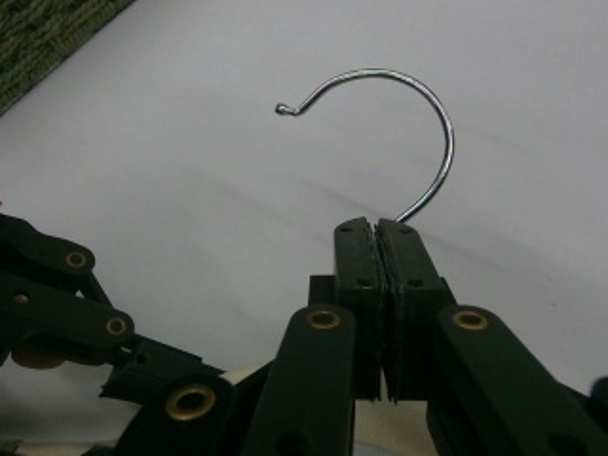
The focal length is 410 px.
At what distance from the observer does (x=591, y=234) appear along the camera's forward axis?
145mm

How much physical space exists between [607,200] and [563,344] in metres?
0.061

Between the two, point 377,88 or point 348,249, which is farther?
point 377,88

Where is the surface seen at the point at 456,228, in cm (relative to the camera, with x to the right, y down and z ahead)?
(6.0, 0.0, 15.8)

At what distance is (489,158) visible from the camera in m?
0.169

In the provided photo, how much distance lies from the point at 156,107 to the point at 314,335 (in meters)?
0.199

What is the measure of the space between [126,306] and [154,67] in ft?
0.468

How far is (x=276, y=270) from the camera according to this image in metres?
0.167

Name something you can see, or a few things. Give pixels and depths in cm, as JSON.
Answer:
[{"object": "metal hook", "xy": [434, 95], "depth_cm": 19.0}]

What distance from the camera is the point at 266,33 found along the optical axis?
238 mm

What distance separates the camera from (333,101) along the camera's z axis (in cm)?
20.3

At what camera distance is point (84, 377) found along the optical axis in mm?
163

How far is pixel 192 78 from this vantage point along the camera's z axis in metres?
0.232

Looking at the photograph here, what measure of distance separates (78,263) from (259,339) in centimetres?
6.5

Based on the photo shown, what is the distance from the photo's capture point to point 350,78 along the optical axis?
0.681 feet

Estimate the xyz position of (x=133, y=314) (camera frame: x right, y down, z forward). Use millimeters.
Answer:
(-68, 35, 171)

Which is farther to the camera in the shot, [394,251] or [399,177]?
[399,177]
